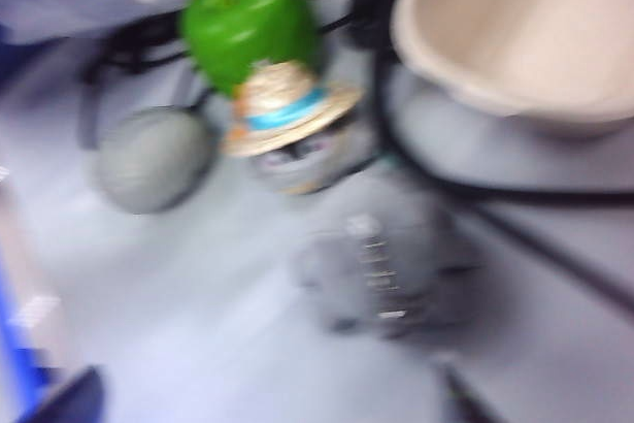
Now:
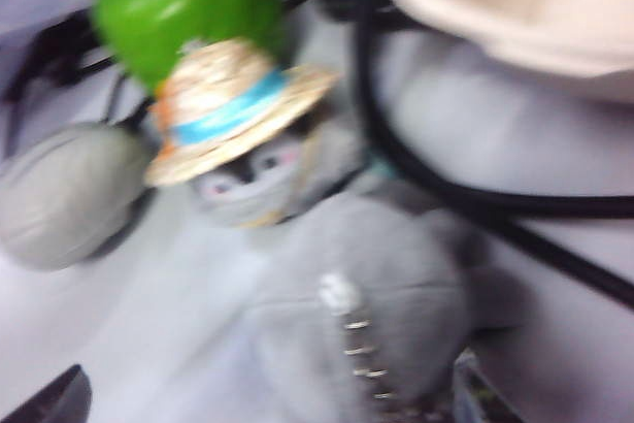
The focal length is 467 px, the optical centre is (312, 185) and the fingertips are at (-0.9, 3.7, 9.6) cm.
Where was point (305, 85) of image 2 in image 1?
[341, 97]
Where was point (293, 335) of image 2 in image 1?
[332, 252]
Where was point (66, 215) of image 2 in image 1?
[161, 172]
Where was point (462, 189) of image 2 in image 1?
[440, 180]
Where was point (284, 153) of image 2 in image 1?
[322, 142]
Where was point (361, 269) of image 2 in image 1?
[380, 213]
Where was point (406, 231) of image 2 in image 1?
[409, 196]
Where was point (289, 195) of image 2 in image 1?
[323, 171]
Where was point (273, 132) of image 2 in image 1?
[320, 127]
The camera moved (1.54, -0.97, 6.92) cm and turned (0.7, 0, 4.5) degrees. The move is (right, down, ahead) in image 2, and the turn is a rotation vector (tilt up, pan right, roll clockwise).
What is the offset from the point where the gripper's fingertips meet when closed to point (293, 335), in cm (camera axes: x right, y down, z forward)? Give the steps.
In image 1: (332, 252)
Lens distortion: small
With the camera's turn undone = (332, 252) rotated by (-0.7, 0, -4.5) degrees = (337, 256)
Disparity in y = 256 - 335 = -79 px
Pixels from centre = 256 - 185 = 71 px
Depth = (focal length × move down - pixels from centre × move ahead) / disparity = (467 × (-0.97) - 71 × 6.92) / (-79) = (-452.99 - 491.32) / (-79) = -944.31 / (-79) = 12.0 cm
Right of the camera = (x - centre x) × depth / focal length = (293 - 312) × 12.0 / 467 = -0.5 cm
Down from the camera = (y - centre y) × depth / focal length = (335 - 185) × 12.0 / 467 = 3.9 cm
Offset = (right, down, depth) - fingertips = (-0.5, 3.9, 12.0) - (-0.9, 3.7, 9.6) = (0.4, 0.2, 2.4) cm
Would the fingertips close on that exact spot? no
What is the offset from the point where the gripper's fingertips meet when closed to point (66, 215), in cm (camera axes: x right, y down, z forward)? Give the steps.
In image 1: (161, 172)
Lens distortion: small
With the camera's turn undone = (161, 172) rotated by (-0.7, 0, -4.5) degrees = (161, 190)
Disparity in x = 161 - 66 = 95 px
Pixels from centre = 161 - 312 = -151 px
Depth = (focal length × move right - pixels from centre × move ahead) / disparity = (467 × 1.54 - (-151) × 6.92) / 95 = (719.18 - (-1044.92)) / 95 = 1764.1 / 95 = 18.6 cm
Right of the camera = (x - centre x) × depth / focal length = (66 - 312) × 18.6 / 467 = -9.8 cm
Down from the camera = (y - centre y) × depth / focal length = (215 - 185) × 18.6 / 467 = 1.2 cm
Offset = (right, down, depth) - fingertips = (-9.8, 1.2, 18.6) - (-0.9, 3.7, 9.6) = (-8.9, -2.5, 9.0) cm
Would the fingertips close on that exact spot? no
